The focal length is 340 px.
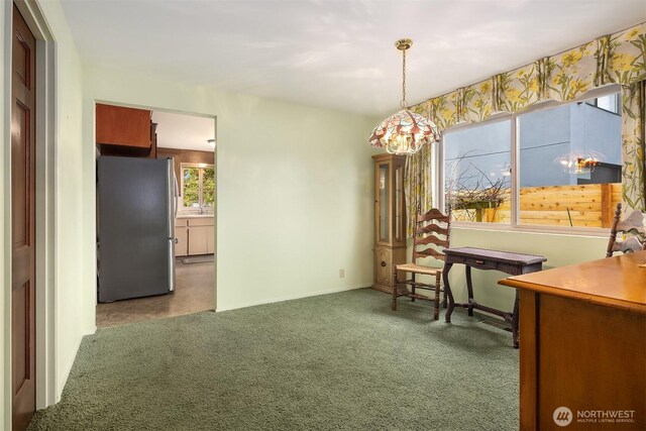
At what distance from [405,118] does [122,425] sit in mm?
2533

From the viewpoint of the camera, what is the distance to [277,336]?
298cm

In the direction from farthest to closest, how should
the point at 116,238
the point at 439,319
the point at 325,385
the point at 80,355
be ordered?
the point at 116,238 → the point at 439,319 → the point at 80,355 → the point at 325,385

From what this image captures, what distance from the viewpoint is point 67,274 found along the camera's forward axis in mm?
2303

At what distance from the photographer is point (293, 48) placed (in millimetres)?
2756

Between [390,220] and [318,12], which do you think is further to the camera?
[390,220]

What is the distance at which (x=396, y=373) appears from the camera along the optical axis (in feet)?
7.54

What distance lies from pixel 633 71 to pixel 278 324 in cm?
344

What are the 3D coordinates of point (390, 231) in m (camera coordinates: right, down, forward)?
(0.87, 0.21, 4.44)

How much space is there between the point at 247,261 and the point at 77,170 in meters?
1.83

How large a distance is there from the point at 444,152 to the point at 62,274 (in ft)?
12.9

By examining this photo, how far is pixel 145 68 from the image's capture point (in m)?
3.15

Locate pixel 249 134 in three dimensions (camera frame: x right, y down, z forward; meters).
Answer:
(-0.83, -0.92, 3.89)

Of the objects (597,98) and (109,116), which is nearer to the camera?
(597,98)

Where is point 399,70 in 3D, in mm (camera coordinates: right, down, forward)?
(707, -1348, 3174)

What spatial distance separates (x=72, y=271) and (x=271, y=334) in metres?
1.60

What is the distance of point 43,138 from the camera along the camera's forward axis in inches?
76.0

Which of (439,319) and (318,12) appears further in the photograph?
(439,319)

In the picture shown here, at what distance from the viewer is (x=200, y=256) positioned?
24.9 feet

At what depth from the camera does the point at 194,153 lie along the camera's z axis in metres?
7.84

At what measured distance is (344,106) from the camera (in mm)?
4320

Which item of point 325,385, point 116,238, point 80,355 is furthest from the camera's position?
point 116,238

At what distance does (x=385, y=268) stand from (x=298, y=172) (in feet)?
5.57
